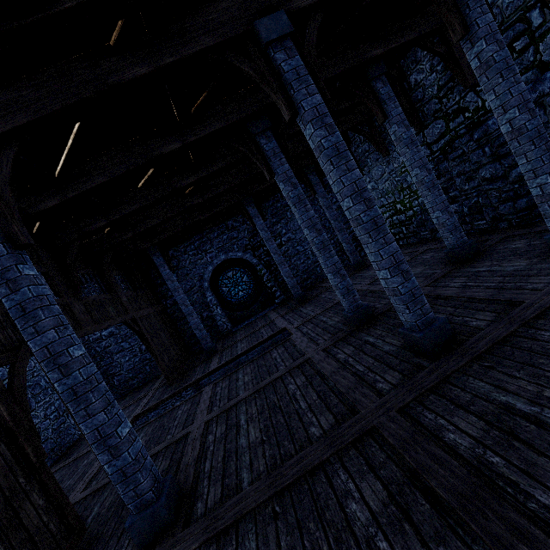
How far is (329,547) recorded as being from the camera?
238 centimetres

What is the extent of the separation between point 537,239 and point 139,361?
52.8 ft

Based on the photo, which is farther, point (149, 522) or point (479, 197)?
point (479, 197)

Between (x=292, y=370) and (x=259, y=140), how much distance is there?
5352 mm

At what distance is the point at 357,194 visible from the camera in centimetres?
406

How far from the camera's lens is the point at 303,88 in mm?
3973

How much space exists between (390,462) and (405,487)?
31 centimetres

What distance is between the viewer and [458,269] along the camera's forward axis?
6.78 metres

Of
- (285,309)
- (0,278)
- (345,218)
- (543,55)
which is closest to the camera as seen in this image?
(0,278)

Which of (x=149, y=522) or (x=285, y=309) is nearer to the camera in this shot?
(x=149, y=522)

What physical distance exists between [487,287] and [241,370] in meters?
6.31

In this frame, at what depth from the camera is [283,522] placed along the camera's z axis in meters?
2.82

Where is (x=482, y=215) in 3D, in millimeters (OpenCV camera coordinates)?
(6315, -1817, 8367)

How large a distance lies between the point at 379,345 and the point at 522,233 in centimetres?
491

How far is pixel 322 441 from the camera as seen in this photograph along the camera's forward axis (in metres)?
3.58

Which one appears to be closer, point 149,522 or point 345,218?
point 149,522

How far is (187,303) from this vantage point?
12.0 metres

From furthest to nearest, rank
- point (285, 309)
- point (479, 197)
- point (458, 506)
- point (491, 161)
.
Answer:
point (285, 309) > point (479, 197) > point (491, 161) > point (458, 506)

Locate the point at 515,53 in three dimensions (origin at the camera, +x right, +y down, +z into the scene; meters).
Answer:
(5.40, -4.98, 6.18)

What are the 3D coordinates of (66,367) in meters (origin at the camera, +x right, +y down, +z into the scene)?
(-2.63, 1.17, 3.47)

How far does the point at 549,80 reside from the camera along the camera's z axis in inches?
226

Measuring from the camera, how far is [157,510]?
352 cm

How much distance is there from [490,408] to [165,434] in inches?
259
